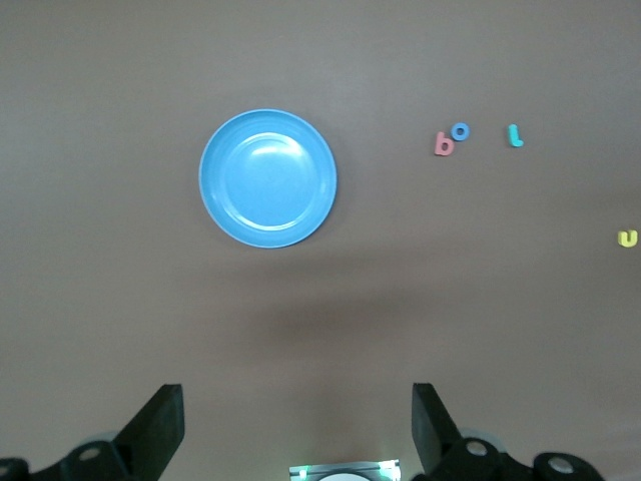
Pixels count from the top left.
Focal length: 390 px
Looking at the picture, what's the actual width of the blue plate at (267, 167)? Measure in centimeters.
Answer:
That'd be about 19.7 centimeters.
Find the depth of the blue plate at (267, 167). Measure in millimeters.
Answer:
572 millimeters, roughly.
